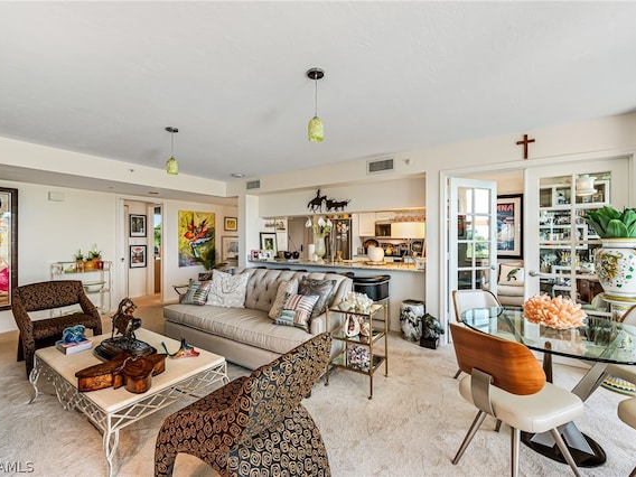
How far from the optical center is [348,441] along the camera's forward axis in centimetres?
204

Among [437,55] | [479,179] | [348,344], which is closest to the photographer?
[437,55]

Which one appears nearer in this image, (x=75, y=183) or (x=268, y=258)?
(x=75, y=183)

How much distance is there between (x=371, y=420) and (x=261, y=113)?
274 centimetres

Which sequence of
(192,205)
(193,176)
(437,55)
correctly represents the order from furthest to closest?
(192,205) > (193,176) > (437,55)

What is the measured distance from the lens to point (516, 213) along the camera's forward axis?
548 cm

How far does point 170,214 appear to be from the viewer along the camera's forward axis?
6.48 meters

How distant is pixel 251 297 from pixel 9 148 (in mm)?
3228

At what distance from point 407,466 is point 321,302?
4.93ft

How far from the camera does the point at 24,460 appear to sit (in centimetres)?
183

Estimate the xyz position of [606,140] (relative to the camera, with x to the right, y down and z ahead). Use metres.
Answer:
(2.79, -0.95, 2.98)

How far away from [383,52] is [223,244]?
258 inches

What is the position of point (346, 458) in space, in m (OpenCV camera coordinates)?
(0.17, 1.37, 1.88)

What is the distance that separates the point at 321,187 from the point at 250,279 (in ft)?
6.85

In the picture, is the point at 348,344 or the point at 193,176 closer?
the point at 348,344

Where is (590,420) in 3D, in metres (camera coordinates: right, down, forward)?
(2.03, 1.36, 2.29)

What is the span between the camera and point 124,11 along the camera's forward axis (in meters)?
1.50

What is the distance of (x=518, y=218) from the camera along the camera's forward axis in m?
5.46

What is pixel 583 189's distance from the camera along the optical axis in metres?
3.22

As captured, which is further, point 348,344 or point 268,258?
point 268,258

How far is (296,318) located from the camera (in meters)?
2.90

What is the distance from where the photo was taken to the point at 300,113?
279cm

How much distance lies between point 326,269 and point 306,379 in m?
3.55
